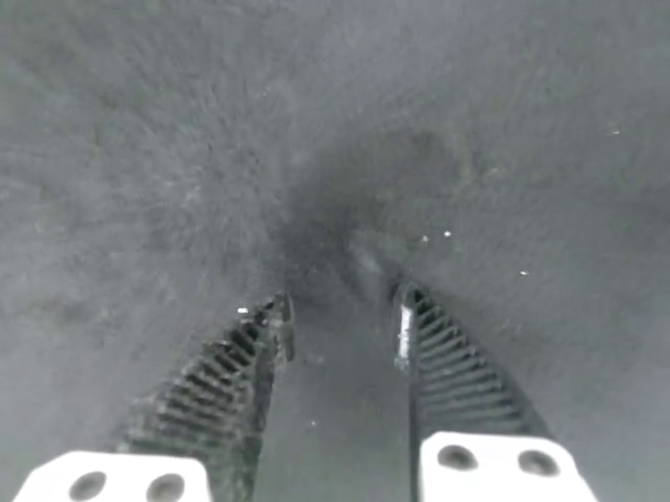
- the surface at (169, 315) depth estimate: 12.1cm
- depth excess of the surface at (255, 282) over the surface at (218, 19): 2.2cm
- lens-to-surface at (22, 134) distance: 10.3cm
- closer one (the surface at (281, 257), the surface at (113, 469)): The surface at (113, 469)
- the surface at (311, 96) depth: 10.4cm
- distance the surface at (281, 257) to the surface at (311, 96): 3.9cm
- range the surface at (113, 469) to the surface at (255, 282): 5.4cm
